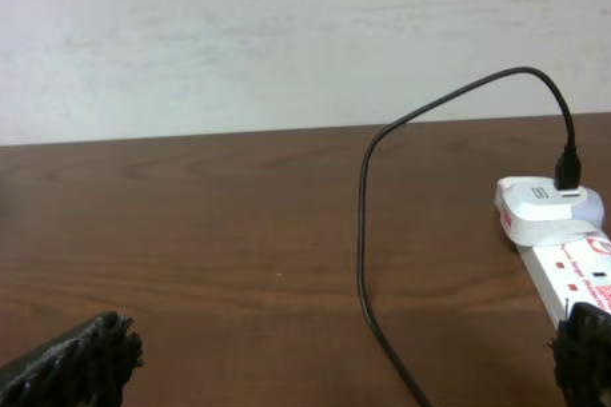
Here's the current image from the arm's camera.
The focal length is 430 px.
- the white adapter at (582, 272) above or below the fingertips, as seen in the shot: above
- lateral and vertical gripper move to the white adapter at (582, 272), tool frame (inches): 6.7 to the right / 4.1 down
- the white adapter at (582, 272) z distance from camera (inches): 11.8
